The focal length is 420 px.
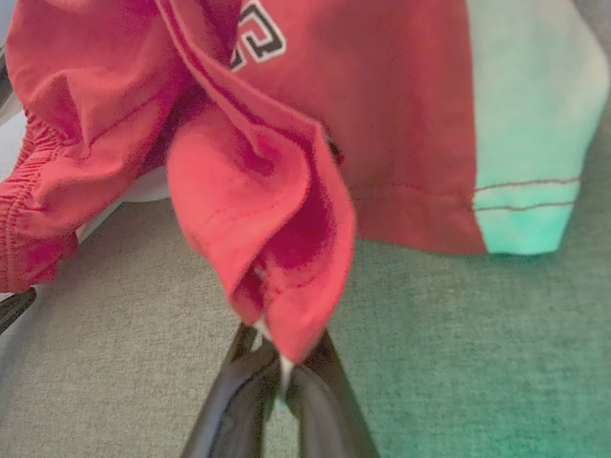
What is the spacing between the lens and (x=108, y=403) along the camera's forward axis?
16.6 centimetres

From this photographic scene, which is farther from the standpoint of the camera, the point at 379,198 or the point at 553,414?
the point at 379,198

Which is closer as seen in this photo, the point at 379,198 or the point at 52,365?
the point at 379,198

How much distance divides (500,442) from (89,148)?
0.565 feet

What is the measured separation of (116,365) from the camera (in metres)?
0.173

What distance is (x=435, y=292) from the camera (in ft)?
0.427

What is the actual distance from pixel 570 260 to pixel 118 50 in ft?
0.546

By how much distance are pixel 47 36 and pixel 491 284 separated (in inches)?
7.28

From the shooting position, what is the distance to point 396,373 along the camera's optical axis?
12.4cm

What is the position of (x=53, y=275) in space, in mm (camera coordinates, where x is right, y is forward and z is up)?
(-138, 220, -26)

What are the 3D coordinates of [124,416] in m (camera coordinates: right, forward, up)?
(-0.071, 0.160, -0.074)

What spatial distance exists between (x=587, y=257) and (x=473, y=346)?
39 mm

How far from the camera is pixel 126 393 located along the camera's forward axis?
164mm

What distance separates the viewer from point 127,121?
16.2 centimetres

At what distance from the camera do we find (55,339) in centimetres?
20.0

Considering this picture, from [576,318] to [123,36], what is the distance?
0.564 ft

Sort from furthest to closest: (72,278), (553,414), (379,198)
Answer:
(72,278)
(379,198)
(553,414)

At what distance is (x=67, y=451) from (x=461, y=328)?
0.163 metres

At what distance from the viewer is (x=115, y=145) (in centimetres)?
16.4

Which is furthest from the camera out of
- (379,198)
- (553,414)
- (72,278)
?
(72,278)

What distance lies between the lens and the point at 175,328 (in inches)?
6.59

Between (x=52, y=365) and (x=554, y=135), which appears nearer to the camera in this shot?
(x=554, y=135)

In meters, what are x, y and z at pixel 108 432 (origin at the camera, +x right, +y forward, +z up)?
(-0.078, 0.160, -0.081)
